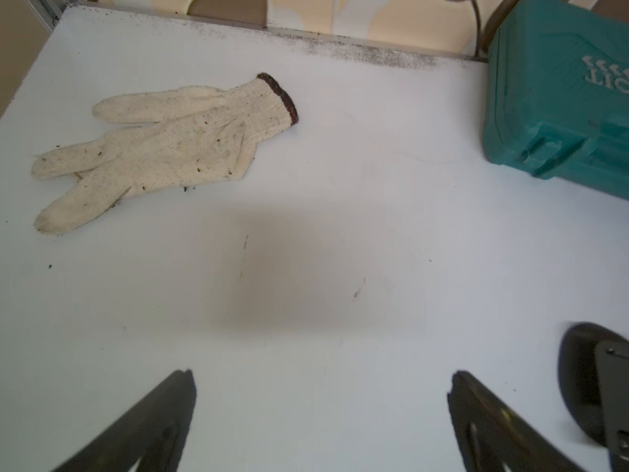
> How far does the camera sit from the spot at pixel (290, 417)? Measure in cm.
18.5 cm
> How much distance separates the camera from the whole glove seen at (165, 150)? Measure in cm.
23.4 cm
> How much distance separates the camera from the spot at pixel (573, 118)? Measure in cm.
21.7 cm
> Depth order question: does the spot at pixel (602, 34) come after the spot at pixel (256, 261) going away from the camera? Return a boolean.
True
> What's the range from the camera to the spot at pixel (48, 129)? Measure in cm.
25.0 cm
> What's the distance to the spot at pixel (576, 103) from the camera position? Measure in cm.
22.3 cm
> Give the depth of the spot at pixel (392, 62) relative to the camera. Measure in cm.
31.0 cm
